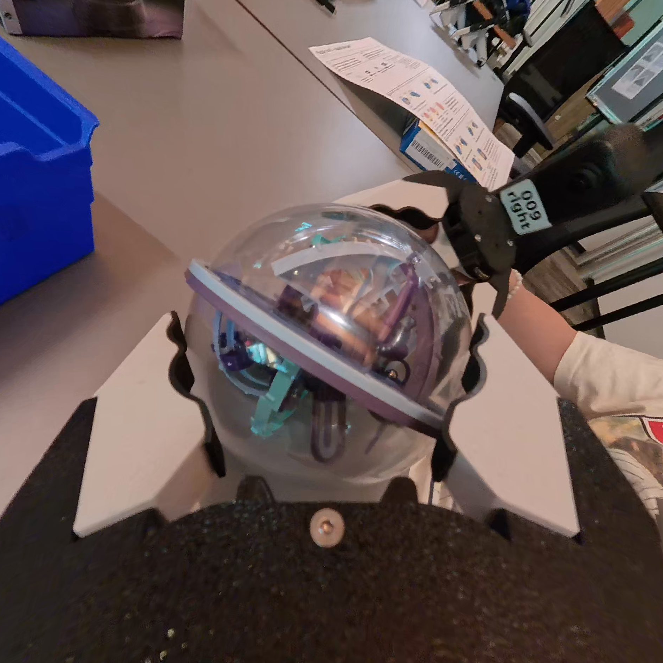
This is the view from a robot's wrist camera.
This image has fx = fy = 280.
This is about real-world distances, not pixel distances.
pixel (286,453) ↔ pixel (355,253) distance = 3.3 inches.
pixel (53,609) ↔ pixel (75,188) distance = 7.1 inches.
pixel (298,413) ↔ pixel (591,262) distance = 168.9 inches.
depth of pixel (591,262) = 124.9 inches.
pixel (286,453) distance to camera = 4.4 inches.
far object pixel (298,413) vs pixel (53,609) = Pixel (298,413).
